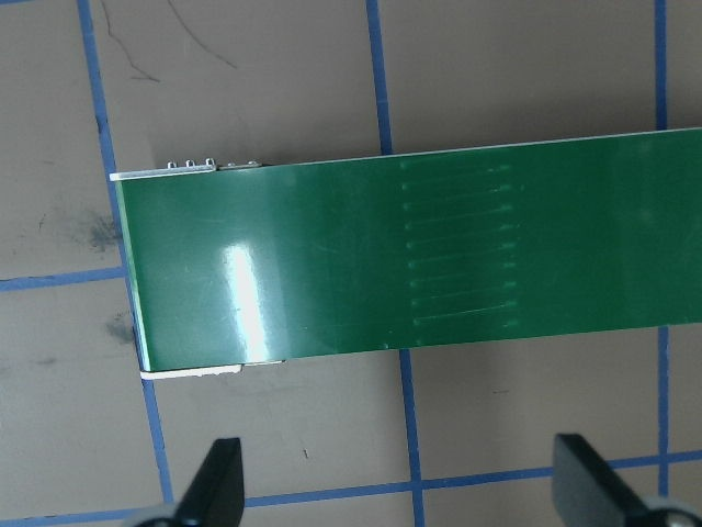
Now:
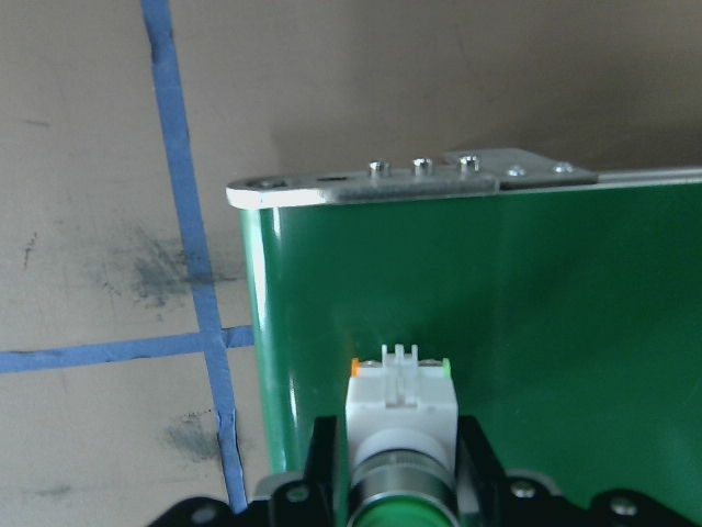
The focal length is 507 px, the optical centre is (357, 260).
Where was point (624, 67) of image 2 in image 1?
[323, 122]
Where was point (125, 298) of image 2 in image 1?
[85, 247]
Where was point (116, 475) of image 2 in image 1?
[79, 352]
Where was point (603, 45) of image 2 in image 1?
[310, 113]
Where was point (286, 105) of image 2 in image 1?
[159, 149]
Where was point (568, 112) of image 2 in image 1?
[299, 146]
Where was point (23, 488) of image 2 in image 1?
[30, 359]
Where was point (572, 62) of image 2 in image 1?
[296, 121]
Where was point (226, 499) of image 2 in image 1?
[139, 369]
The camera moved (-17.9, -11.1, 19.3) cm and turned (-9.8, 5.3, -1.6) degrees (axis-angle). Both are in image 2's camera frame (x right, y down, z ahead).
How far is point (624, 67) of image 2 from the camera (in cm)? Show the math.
Same point in image 1: (323, 122)
Lens distortion: small
Corrected for the turn = (323, 122) rotated by (9.8, -5.3, 1.6) degrees = (277, 19)
Parallax in x = 277 - 624 = -347 px
Pixels from centre = 277 - 357 = -80 px
Depth = (focal length × move right - pixels from centre × move ahead) / parallax = (507 × (-17.9) - (-80) × 19.3) / (-347) = (-9075.3 - (-1544)) / (-347) = -7531.3 / (-347) = 21.7 cm
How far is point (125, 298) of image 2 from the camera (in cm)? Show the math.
Same point in image 1: (85, 247)
Lens distortion: small
Corrected for the turn = (85, 247) rotated by (9.8, -5.3, 1.6) degrees = (16, 147)
Parallax in y = 147 - 298 = -151 px
Pixels from centre = 147 - 260 = -113 px
Depth = (focal length × move down - pixels from centre × move ahead) / parallax = (507 × (-11.1) - (-113) × 19.3) / (-151) = (-5627.7 - (-2180.9)) / (-151) = -3446.8 / (-151) = 22.8 cm
